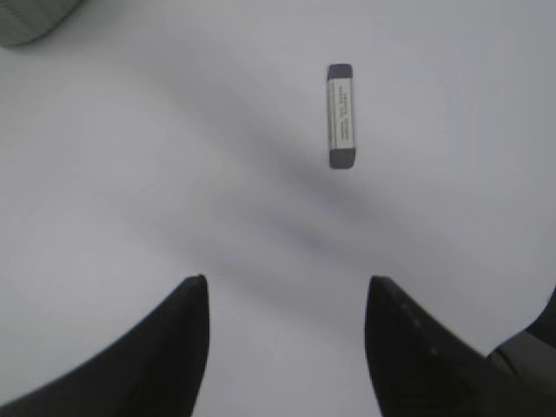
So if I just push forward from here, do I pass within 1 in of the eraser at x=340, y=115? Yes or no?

No.

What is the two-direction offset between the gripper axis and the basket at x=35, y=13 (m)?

0.132 left; 0.083 up

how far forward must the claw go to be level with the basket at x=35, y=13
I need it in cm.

14.7

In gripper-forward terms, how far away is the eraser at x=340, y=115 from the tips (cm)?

17.3

